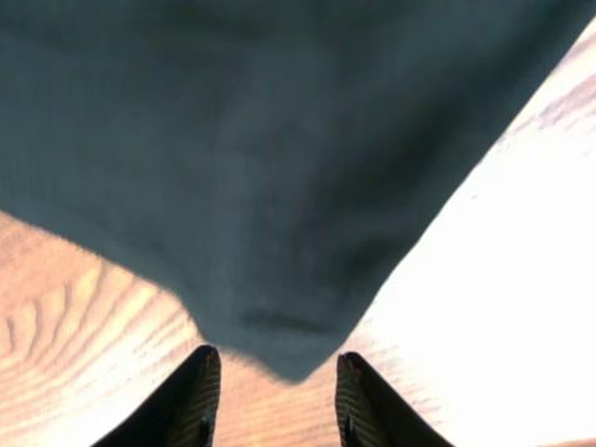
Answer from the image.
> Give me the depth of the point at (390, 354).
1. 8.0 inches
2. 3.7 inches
1
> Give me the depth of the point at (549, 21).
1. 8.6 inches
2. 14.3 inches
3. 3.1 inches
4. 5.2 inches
4
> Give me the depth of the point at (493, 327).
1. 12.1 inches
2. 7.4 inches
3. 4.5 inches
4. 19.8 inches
2
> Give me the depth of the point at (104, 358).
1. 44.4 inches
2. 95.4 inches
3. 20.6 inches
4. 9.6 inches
4
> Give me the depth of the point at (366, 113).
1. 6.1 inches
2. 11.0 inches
1
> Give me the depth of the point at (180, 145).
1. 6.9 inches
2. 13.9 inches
1
